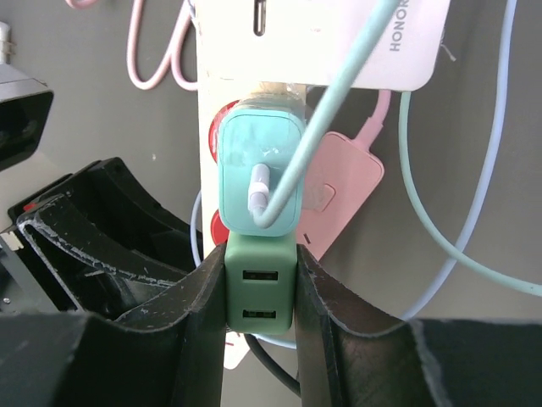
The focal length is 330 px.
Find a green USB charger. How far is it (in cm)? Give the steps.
Pixel: (259, 284)
Endpoints: (259, 332), (261, 236)
Apparent span = sqrt((261 - 259)**2 + (332 - 236)**2) = 96 px
Actual span ~ 3.8 cm
Distance from the camera = focal length * actual span / apparent span = 330 * 3.8 / 96 = 13.1 cm
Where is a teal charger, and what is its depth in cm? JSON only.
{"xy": [239, 144], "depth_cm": 10.8}
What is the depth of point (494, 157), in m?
0.185
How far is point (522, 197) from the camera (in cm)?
18.4
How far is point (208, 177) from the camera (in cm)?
15.5
